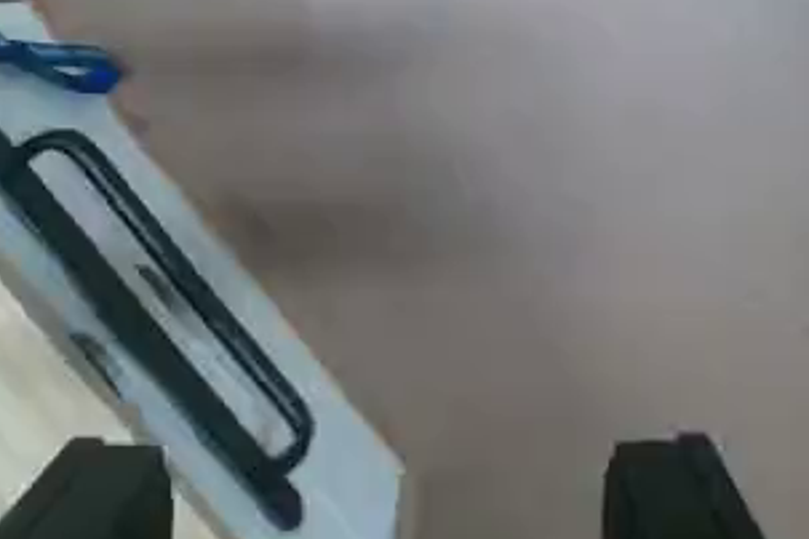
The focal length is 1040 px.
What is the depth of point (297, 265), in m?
0.565
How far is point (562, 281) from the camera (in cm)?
56.5
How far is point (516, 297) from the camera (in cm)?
56.6
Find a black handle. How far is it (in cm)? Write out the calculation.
Location: (6, 164)
Edges: (116, 334), (195, 270)
Size in the image = sqrt((195 - 116)^2 + (334 - 270)^2) = 102 px
Actual size ≈ 3.9 cm
Depth = focal length * actual size / size in the image = 1040 * 3.9 / 102 = 39.8 cm
